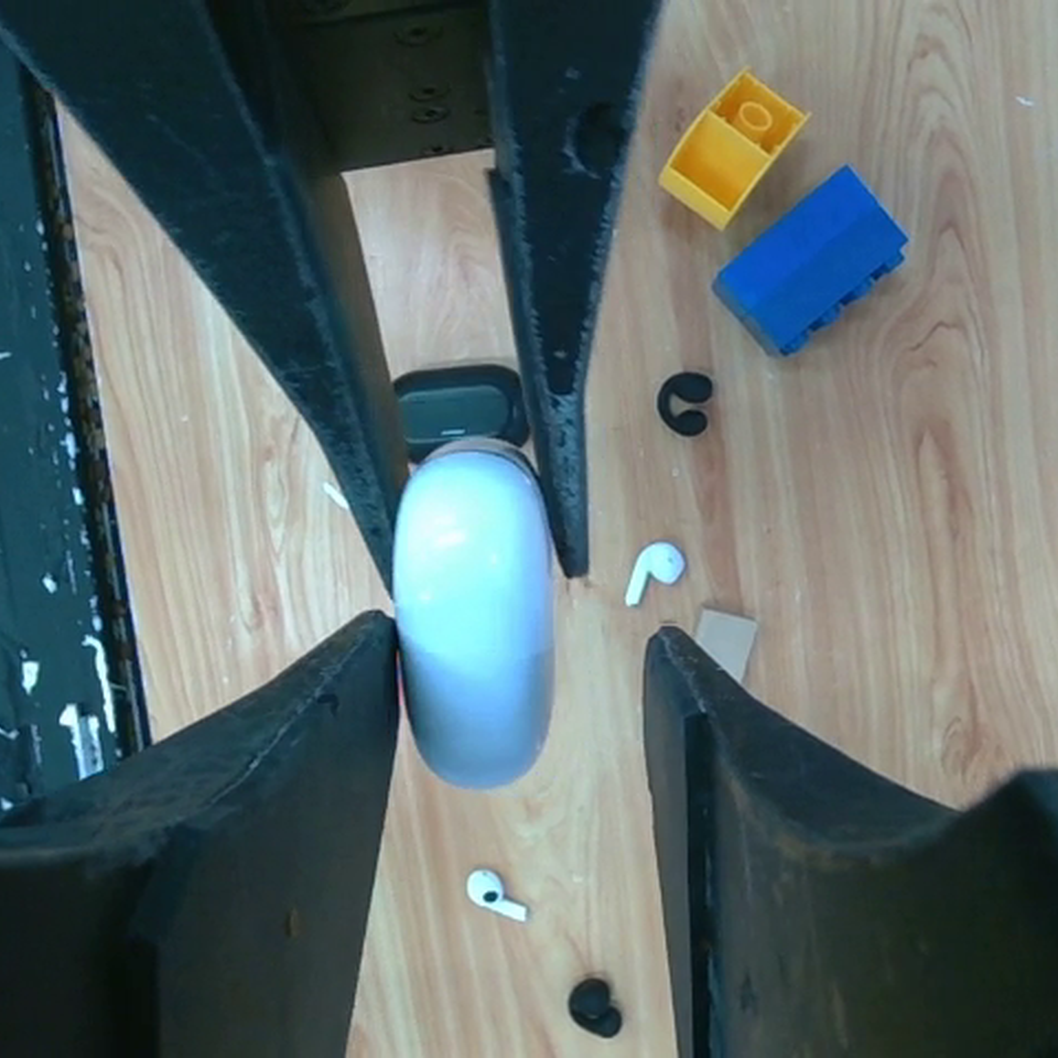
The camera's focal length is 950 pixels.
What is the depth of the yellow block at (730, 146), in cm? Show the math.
Real size ≈ 5.5 cm
Endpoints: (687, 203), (772, 91)
Size in pixels = √((772 - 687)² + (203 - 91)²) = 141 px
Distance from the camera = focal length · real size / size in pixels = 950 · 5.5 / 141 = 37.1 cm
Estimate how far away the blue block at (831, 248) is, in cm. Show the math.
Real size ≈ 6.7 cm
Endpoints: (745, 324), (880, 207)
Size in pixels = √((880 - 745)² + (324 - 207)²) = 179 px
Distance from the camera = focal length · real size / size in pixels = 950 · 6.7 / 179 = 35.6 cm
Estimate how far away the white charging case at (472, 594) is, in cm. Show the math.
Real size ≈ 5.3 cm
Endpoints: (470, 439), (476, 787)
Size in pixels = √((476 - 470)² + (787 - 439)²) = 348 px
Distance from the camera = focal length · real size / size in pixels = 950 · 5.3 / 348 = 14.5 cm
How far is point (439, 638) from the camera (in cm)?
13.6
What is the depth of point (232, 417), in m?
0.42
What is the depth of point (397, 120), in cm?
15.3
